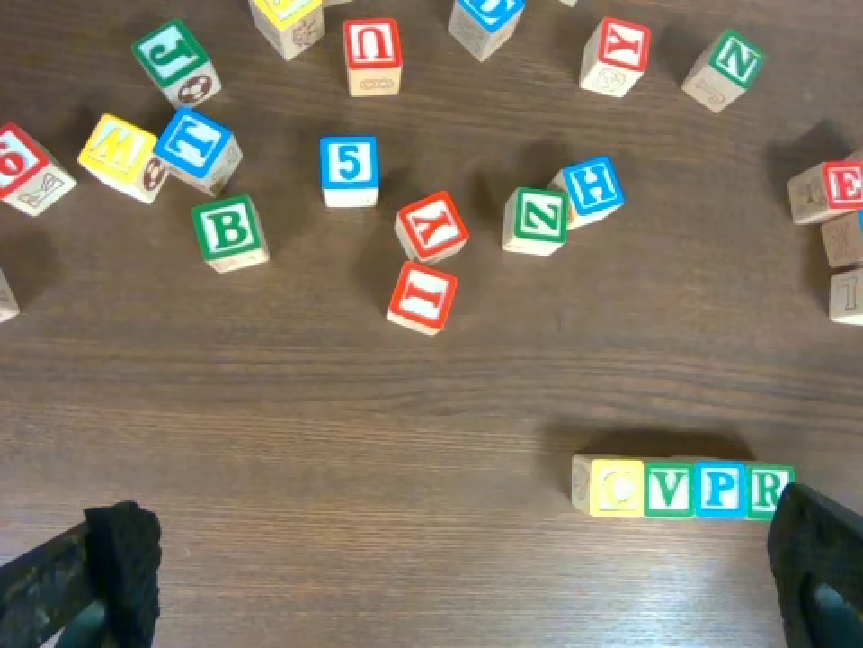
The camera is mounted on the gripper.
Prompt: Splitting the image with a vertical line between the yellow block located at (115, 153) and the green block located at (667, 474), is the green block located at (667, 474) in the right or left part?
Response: right

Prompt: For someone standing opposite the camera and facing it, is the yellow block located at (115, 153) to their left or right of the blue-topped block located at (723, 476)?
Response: right

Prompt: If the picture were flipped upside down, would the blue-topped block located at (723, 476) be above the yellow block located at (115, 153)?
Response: yes

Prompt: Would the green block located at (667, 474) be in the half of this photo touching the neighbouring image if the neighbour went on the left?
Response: no

